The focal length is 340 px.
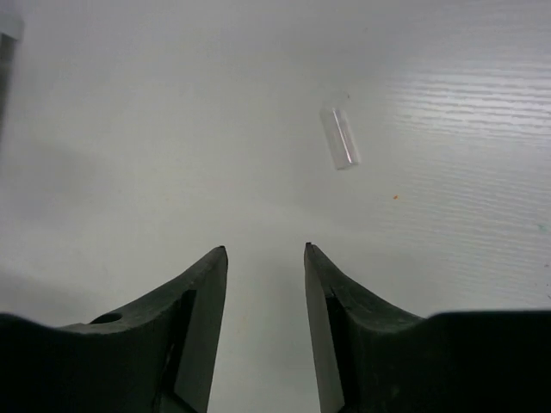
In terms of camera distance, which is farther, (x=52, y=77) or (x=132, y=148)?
(x=52, y=77)

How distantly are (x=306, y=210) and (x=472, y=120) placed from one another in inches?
4.66

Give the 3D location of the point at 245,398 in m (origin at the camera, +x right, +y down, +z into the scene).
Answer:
(-0.025, 0.153, 0.273)

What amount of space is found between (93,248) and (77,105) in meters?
0.14

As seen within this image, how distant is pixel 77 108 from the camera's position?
0.33 m

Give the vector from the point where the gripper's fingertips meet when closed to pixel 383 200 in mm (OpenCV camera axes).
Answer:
(76, -25, 76)

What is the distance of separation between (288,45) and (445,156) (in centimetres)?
13.4

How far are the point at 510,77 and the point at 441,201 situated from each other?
8.1 centimetres

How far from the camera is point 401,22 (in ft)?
0.71

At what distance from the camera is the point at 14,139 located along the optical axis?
1.222ft

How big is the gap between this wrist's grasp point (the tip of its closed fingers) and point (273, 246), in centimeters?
10.9

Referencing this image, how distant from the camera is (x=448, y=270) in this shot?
21.3 centimetres

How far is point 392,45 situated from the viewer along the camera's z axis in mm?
219

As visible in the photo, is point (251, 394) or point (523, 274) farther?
point (251, 394)

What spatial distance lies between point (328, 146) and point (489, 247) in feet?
0.39

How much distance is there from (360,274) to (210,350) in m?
0.15

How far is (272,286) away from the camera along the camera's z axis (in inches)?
10.20

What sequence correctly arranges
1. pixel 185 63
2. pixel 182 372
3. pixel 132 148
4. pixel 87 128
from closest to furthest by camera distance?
pixel 182 372 → pixel 185 63 → pixel 132 148 → pixel 87 128

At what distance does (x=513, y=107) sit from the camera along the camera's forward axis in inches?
7.70

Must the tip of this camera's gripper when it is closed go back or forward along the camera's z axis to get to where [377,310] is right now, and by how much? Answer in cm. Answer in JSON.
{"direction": "back", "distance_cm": 7.1}

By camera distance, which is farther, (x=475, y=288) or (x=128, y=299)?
(x=128, y=299)

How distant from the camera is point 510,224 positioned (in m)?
0.20

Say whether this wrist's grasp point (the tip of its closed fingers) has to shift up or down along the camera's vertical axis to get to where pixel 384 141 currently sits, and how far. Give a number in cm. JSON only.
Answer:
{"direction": "up", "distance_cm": 6.4}

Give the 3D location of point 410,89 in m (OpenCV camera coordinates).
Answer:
(0.085, -0.076, 0.216)

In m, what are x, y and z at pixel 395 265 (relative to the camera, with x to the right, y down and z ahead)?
(0.078, 0.037, 0.224)

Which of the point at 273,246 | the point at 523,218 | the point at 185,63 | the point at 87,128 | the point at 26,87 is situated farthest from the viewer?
the point at 26,87

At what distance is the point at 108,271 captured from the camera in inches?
12.79
